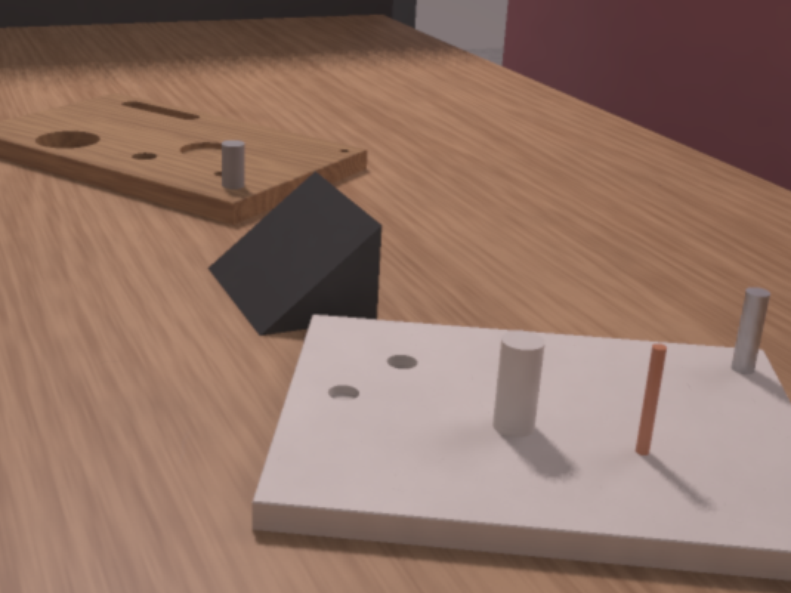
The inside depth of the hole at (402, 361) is 0.5cm.
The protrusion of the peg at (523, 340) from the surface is 3.4cm.
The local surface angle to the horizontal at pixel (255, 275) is 39 degrees.
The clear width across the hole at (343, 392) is 1.2cm.
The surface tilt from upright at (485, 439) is 90 degrees.
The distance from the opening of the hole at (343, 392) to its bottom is 0.3cm.
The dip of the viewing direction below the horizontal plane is 24 degrees.
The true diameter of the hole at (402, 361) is 1.2cm.
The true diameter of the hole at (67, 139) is 3.9cm.
